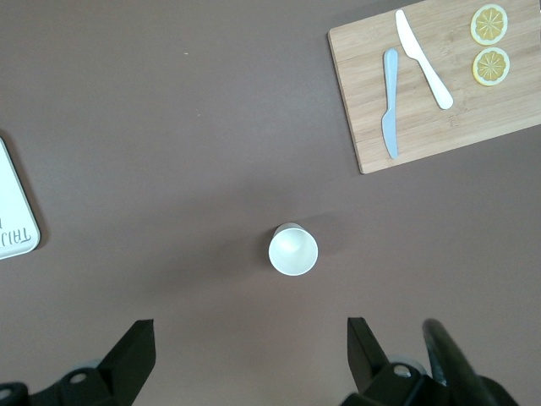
### How much distance separates the camera from the spot at (435, 83)? (in cm)
53.3 centimeters

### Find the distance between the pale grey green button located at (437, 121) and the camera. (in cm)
I can't spot any pale grey green button.

### How far from the camera would you say the wooden cutting board located at (461, 106) is? (in cm)
54.0 centimeters

### Let me know the depth of the spot at (204, 255). (in cm)
59.0 centimeters

